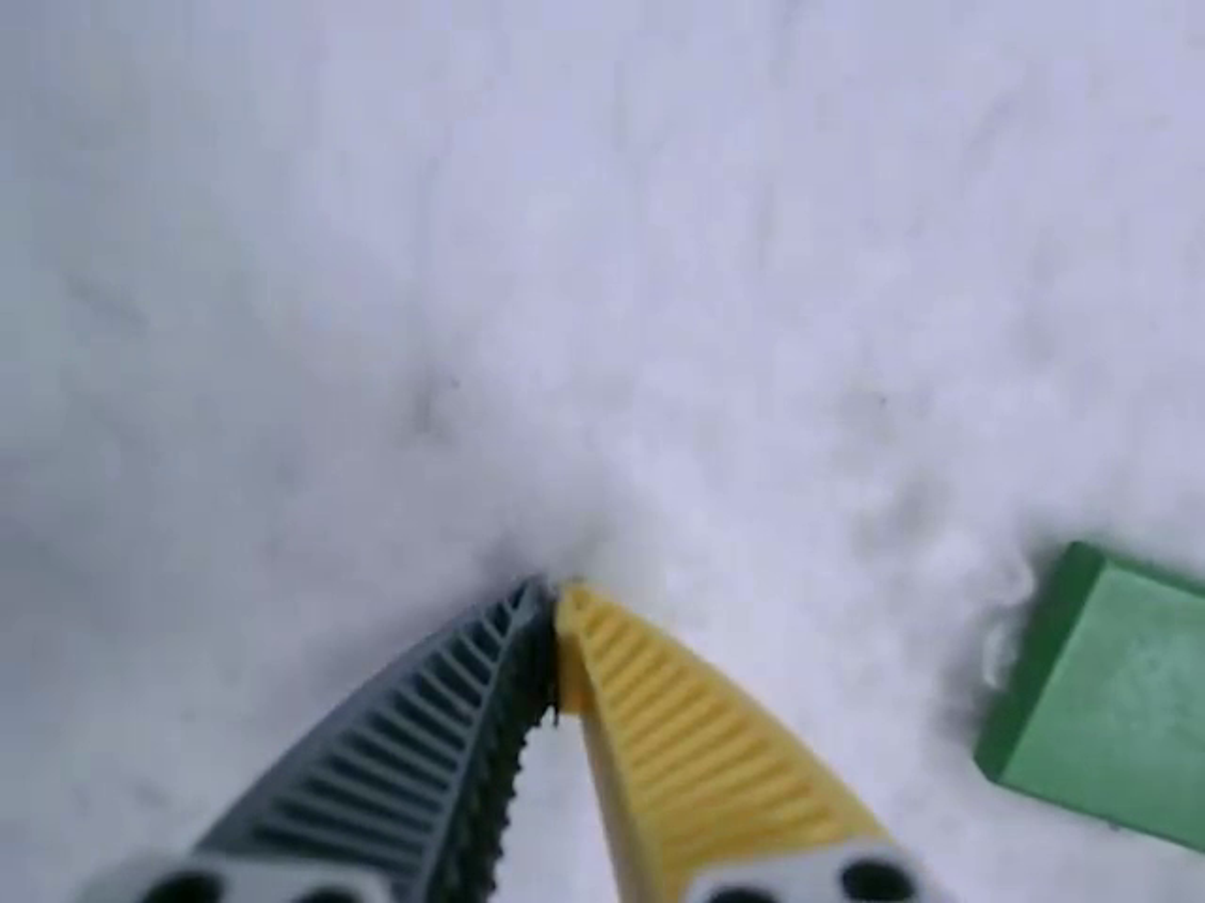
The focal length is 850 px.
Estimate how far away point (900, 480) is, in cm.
11.9
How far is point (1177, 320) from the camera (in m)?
0.113
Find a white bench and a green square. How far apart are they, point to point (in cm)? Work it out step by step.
White bench: pixel (567, 226), depth ≈ 11.3 cm
Green square: pixel (1102, 698), depth ≈ 11.4 cm
Offset in the image plane ≈ 9.5 cm
Depth offset = 11.4 - 11.3 = 0.1 cm
Straight-line distance = √(offset in the image plane² + depth offset²) = √(9.5² + 0.1²) = 9.5 cm
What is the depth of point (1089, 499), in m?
0.118
